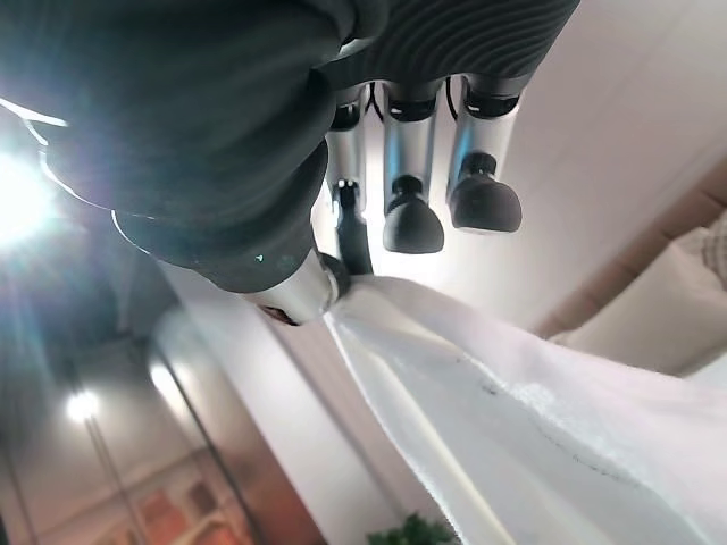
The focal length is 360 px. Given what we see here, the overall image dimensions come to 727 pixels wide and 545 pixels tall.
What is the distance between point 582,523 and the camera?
0.272 feet

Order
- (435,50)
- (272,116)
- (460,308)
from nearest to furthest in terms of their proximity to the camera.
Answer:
(272,116)
(435,50)
(460,308)

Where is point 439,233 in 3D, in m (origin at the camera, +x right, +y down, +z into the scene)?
(0.030, -0.018, 0.121)

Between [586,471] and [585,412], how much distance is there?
0.045ft

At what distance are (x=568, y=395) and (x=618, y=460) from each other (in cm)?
1.6

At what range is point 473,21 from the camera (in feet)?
0.224

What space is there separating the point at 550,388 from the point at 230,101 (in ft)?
0.302

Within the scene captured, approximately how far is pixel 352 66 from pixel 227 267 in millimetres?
49

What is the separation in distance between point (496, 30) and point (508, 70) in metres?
0.018

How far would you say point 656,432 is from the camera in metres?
0.082

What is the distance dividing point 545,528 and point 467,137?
0.119m

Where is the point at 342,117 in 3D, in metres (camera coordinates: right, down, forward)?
(-0.003, -0.053, 0.113)

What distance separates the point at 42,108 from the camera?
44 millimetres

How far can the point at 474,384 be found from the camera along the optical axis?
94mm

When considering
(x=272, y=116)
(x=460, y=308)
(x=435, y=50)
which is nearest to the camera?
(x=272, y=116)

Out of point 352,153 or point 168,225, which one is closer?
point 168,225

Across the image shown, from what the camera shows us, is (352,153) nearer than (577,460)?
No

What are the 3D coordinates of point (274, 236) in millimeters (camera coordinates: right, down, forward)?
(-15, -9, 69)

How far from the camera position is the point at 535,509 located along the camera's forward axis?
3.37 inches

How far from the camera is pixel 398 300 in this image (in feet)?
0.358

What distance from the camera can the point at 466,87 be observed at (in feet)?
0.355

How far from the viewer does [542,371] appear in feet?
0.301

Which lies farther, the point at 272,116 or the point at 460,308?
the point at 460,308
